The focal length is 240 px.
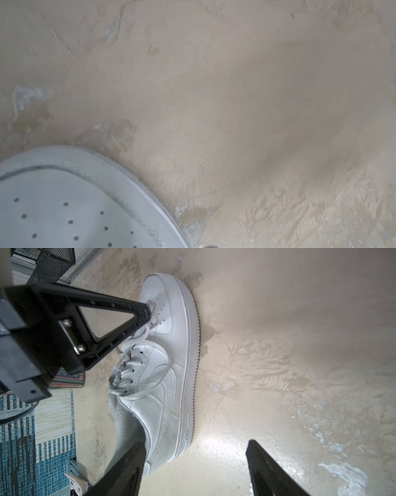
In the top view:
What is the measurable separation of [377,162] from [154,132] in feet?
0.856

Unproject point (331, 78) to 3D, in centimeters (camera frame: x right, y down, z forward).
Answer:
(14.8, -4.7, 26.0)

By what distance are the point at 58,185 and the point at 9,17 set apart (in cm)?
11.7

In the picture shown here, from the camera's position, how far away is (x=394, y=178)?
27.3cm

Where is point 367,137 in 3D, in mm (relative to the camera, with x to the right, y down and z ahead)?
(199, 15, 266)

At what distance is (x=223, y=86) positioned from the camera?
0.698 ft

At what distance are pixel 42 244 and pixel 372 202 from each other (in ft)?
1.004

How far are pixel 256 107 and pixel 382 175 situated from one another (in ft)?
0.618

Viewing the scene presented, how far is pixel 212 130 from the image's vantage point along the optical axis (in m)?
0.202

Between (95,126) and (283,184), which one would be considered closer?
(95,126)

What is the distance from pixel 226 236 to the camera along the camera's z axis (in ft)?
0.626

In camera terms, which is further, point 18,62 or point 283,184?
point 283,184

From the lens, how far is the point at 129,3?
0.197 meters

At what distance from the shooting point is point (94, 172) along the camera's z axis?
5.11 inches

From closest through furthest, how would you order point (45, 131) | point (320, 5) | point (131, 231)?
point (131, 231) → point (45, 131) → point (320, 5)

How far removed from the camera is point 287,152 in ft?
0.737

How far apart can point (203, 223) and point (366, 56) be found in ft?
0.899

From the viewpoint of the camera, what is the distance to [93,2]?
0.620ft

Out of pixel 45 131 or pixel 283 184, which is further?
pixel 283 184

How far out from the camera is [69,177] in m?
0.120

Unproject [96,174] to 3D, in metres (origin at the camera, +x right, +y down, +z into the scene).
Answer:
(-0.052, 0.025, 0.130)

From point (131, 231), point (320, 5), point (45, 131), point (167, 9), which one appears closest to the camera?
point (131, 231)

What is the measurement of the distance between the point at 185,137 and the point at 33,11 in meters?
0.125
